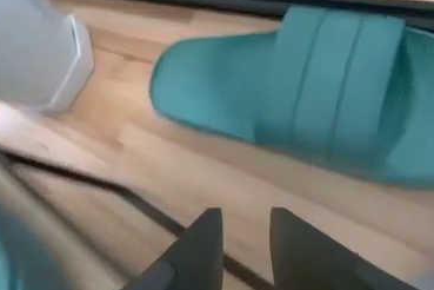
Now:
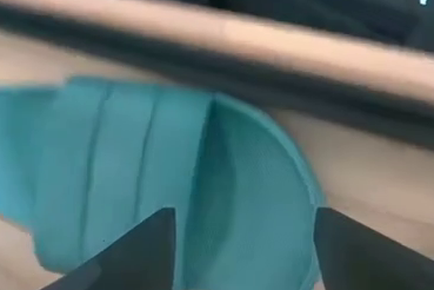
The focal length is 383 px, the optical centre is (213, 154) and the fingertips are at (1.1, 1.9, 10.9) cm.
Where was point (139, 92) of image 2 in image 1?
[348, 17]
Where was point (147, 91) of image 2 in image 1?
[355, 16]
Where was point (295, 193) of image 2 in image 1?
out of view
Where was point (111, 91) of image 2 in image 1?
[325, 18]
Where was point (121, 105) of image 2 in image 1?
[335, 25]
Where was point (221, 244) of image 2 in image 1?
[399, 138]
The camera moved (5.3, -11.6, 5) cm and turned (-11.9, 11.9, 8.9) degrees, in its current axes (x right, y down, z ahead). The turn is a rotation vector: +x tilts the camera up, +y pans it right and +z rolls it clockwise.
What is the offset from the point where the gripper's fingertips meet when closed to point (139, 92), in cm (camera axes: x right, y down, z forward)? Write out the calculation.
Match in image 1: (348, 17)
Lens distortion: small
Without the rotation = (348, 17) rotated by (11.9, -11.9, -8.9) degrees = (243, -87)
Parallax in y = -87 - 92 = -179 px
Pixels from centre = -87 - 154 = -241 px
Depth = (focal length * move down - pixels from centre * move ahead) / parallax = (383 * (-11.6) - (-241) * 5) / (-179) = (-4442.8 - (-1205)) / (-179) = -3237.8 / (-179) = 18.1 cm
Right of the camera = (x - centre x) * depth / focal length = (139 - 213) * 18.1 / 383 = -3.5 cm
Down from the camera = (y - centre y) * depth / focal length = (92 - 154) * 18.1 / 383 = -2.9 cm
Offset = (right, down, depth) - fingertips = (-3.5, -2.9, 18.1) - (1.1, 1.9, 10.9) = (-4.6, -4.8, 7.2) cm
Between the fingers? no
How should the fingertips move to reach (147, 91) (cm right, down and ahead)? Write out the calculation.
Match in image 1: (355, 16)
Lens distortion: small
Without the rotation = (355, 16) rotated by (11.9, -11.9, -8.9) degrees = (250, -89)
Parallax in y = -89 - 91 = -180 px
Pixels from centre = -89 - 154 = -243 px
Depth = (focal length * move down - pixels from centre * move ahead) / parallax = (383 * (-11.6) - (-243) * 5) / (-180) = (-4442.8 - (-1215)) / (-180) = -3227.8 / (-180) = 17.9 cm
Right of the camera = (x - centre x) * depth / focal length = (147 - 213) * 17.9 / 383 = -3.1 cm
Down from the camera = (y - centre y) * depth / focal length = (91 - 154) * 17.9 / 383 = -2.9 cm
Offset = (right, down, depth) - fingertips = (-3.1, -2.9, 17.9) - (1.1, 1.9, 10.9) = (-4.2, -4.8, 7.0) cm
Between the fingers? no
